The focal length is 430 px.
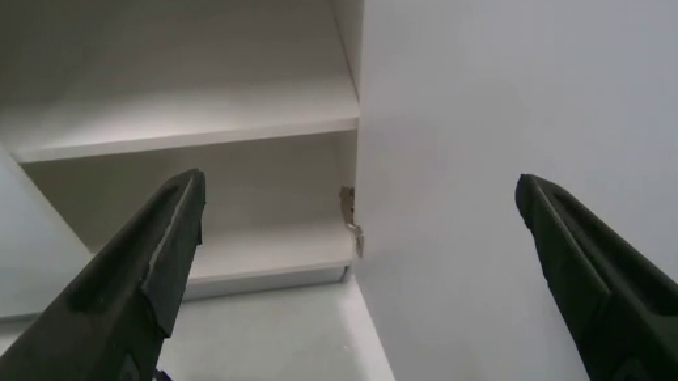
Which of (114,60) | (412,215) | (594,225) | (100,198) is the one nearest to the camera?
(594,225)

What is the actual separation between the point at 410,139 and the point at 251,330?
1.615 ft

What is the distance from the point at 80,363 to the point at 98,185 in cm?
73.6

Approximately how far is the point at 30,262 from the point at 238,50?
40.7cm

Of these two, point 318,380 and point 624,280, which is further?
point 318,380

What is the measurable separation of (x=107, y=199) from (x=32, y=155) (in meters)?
0.28

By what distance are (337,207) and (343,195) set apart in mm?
97

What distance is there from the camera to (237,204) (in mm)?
715

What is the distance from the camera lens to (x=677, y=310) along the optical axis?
7.6cm

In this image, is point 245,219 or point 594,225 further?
point 245,219

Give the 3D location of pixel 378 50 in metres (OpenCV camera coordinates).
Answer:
(0.033, -0.119, 0.364)

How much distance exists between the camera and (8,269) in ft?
1.89

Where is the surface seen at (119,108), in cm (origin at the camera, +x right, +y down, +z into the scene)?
(-24.5, -9.2, 46.7)

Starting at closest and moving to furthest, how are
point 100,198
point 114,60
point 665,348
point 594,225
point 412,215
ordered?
point 665,348
point 594,225
point 412,215
point 114,60
point 100,198

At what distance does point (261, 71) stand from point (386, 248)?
0.25 metres

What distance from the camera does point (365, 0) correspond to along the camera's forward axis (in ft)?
1.18

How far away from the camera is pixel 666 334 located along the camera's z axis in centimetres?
7.0

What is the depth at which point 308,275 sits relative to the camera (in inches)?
28.75

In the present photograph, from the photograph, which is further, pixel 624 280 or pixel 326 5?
pixel 326 5

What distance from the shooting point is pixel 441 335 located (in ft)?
1.23

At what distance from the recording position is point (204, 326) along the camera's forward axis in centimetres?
70.4

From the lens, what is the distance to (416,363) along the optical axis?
17.97 inches

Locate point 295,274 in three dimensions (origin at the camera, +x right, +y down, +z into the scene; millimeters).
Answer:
(-76, 142, 718)
